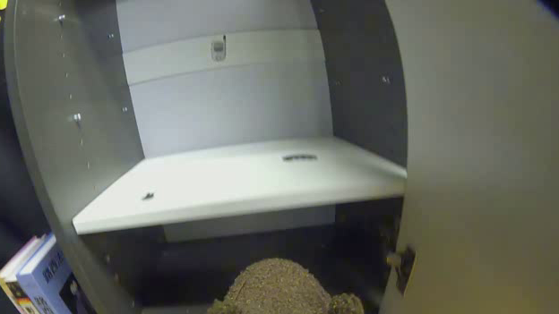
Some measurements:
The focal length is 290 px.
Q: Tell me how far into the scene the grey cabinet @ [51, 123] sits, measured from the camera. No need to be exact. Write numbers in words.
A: Twenty-three centimetres
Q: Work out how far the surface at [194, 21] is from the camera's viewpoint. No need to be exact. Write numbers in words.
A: Forty-eight centimetres
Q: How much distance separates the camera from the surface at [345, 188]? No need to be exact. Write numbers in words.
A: Twenty-six centimetres
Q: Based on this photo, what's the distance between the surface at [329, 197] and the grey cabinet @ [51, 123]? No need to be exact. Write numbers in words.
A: Twenty-eight centimetres
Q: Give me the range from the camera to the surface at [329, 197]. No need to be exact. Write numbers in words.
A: Twenty-five centimetres
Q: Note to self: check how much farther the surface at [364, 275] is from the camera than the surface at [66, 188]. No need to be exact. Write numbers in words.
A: Twelve centimetres
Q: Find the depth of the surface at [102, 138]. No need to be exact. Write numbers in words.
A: Thirty-four centimetres
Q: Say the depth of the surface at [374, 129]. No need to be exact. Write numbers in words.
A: Thirty-six centimetres
